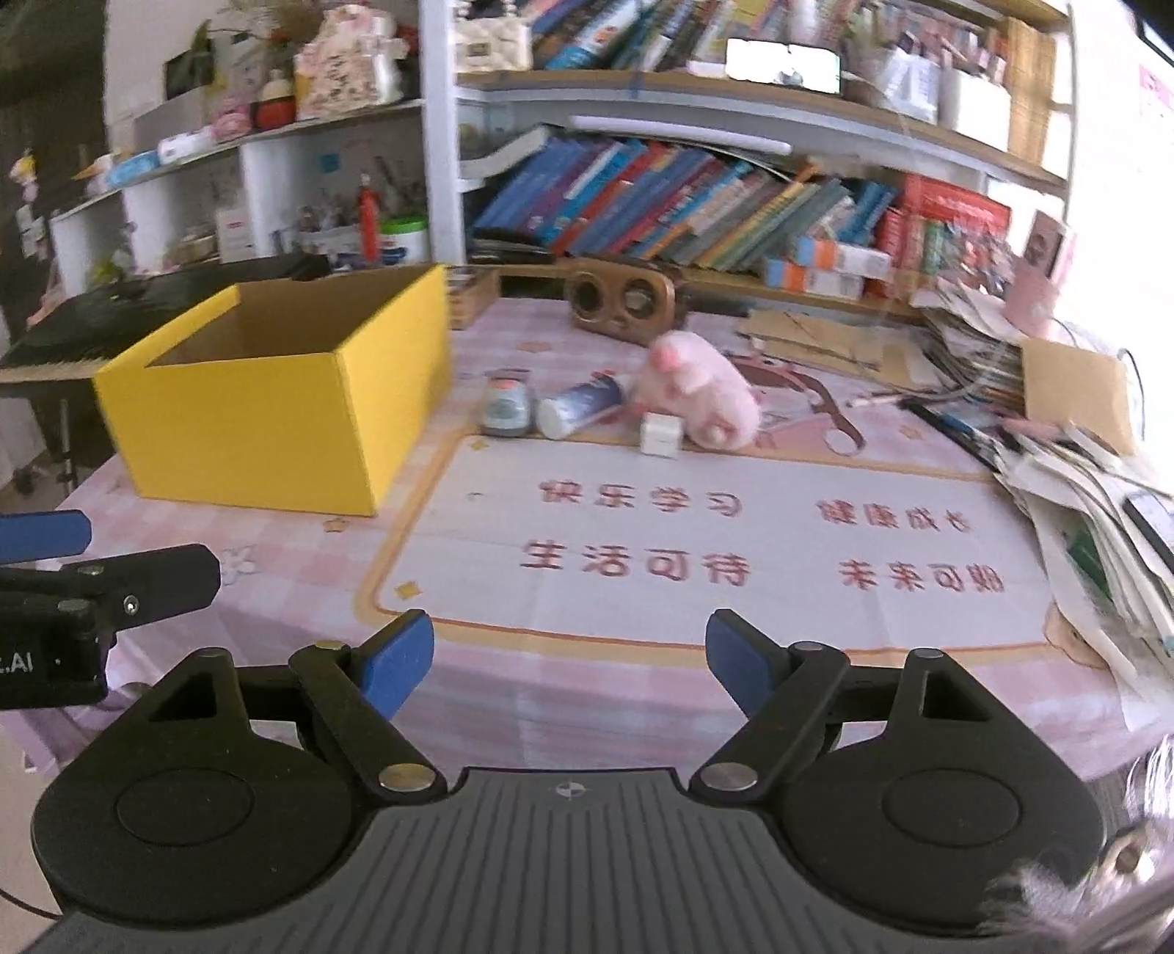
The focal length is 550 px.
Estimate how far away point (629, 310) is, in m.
0.580
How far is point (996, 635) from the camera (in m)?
0.259
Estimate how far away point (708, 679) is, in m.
0.257
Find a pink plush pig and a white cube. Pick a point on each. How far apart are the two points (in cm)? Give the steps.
Pink plush pig: at (698, 389), depth ≈ 39.7 cm
White cube: at (659, 435), depth ≈ 40.4 cm
Gap across the image ≈ 4.5 cm
Depth gap = 40.4 - 39.7 = 0.7 cm
Straight-line distance = sqrt(gap across the image^2 + depth gap^2) = sqrt(4.5^2 + 0.7^2) = 4.6 cm
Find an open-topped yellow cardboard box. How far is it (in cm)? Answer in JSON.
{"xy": [272, 433], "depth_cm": 31.6}
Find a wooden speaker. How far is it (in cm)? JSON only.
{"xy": [624, 301], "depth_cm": 57.7}
